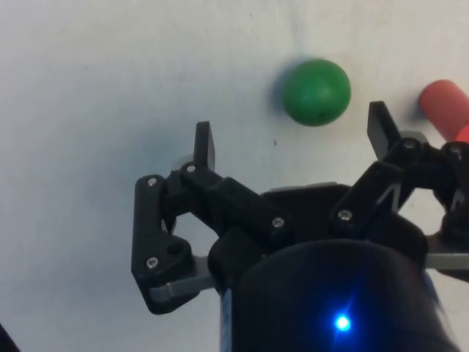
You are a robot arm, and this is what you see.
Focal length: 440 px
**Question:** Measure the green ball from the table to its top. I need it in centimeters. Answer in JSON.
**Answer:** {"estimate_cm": 4.4}

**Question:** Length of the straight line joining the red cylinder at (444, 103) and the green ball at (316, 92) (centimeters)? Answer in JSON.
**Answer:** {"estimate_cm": 9.2}

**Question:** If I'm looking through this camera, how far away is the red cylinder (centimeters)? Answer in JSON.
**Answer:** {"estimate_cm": 29.9}

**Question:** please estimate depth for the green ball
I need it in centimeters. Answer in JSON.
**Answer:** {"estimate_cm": 27.6}

